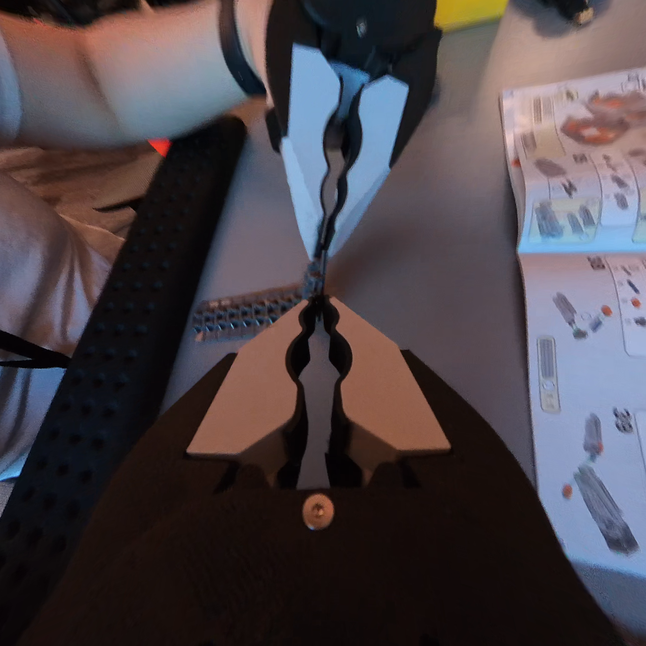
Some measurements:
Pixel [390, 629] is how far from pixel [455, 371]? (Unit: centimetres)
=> About 16.6 cm, straight-line.
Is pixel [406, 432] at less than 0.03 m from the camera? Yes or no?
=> no
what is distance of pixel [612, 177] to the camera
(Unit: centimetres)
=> Looks like 18.3 cm.
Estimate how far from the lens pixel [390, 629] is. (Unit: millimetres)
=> It's about 38 mm away.
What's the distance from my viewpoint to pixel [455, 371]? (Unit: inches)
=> Its depth is about 7.2 in.
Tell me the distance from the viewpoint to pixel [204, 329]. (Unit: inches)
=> Pixel [204, 329] sits about 9.4 in away.
